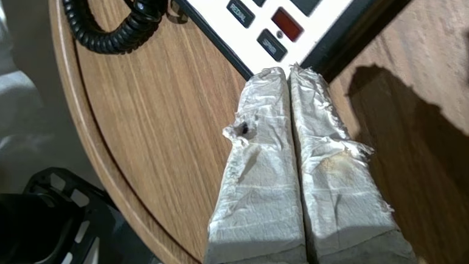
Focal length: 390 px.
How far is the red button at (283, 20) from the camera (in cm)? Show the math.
Actual size ≈ 1.4 cm
Endpoints: (275, 12), (298, 36)
Size in the image = √((298 − 275)² + (36 − 12)²) = 33 px
Distance from the camera = focal length × actual size ÷ size in the image = 390 × 1.4 ÷ 33 = 16.5 cm
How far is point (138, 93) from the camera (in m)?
0.278
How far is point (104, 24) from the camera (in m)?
0.283
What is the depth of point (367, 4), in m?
0.146
